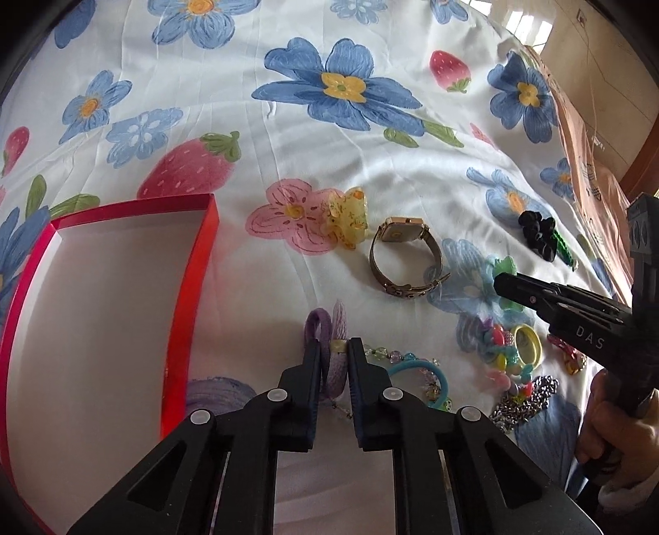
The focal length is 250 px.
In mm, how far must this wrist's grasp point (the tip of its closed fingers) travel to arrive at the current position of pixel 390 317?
40

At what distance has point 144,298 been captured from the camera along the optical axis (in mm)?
125

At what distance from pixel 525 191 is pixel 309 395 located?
438 mm

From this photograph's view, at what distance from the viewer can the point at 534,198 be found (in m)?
0.31

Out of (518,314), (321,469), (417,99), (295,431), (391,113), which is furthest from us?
(417,99)

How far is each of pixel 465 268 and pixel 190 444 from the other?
7.89 inches

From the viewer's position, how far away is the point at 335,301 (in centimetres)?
14.8

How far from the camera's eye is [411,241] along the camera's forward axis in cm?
18.4

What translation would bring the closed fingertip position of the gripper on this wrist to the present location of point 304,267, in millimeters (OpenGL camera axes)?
(-18, 44, -27)

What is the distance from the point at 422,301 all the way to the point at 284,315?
8.7 centimetres

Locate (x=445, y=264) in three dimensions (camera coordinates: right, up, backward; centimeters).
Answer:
(8.4, 1.3, -17.8)

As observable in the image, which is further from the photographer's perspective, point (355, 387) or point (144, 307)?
point (144, 307)

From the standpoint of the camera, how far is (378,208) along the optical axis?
0.20 metres

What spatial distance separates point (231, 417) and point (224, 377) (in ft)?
0.15

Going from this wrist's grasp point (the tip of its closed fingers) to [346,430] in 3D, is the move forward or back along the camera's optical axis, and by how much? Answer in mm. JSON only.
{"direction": "back", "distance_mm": 23}

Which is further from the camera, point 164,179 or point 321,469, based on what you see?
point 164,179

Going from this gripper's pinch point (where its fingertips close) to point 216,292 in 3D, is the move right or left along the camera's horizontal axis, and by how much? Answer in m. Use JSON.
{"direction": "left", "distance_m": 0.069}

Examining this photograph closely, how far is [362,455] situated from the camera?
10.0 cm

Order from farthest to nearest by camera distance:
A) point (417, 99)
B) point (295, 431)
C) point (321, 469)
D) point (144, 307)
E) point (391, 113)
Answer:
point (417, 99) → point (391, 113) → point (144, 307) → point (321, 469) → point (295, 431)

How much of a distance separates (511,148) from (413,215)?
0.52 meters

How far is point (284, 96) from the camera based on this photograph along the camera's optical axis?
0.28 meters

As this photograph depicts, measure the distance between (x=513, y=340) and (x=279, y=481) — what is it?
6.62 inches

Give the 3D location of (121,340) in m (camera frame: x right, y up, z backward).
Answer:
(-0.127, -0.035, -0.109)

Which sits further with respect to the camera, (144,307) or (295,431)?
(144,307)

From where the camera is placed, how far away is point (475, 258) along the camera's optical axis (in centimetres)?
18.8

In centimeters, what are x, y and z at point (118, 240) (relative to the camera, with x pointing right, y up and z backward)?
(-16.8, 3.2, -14.3)

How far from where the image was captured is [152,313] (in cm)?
12.1
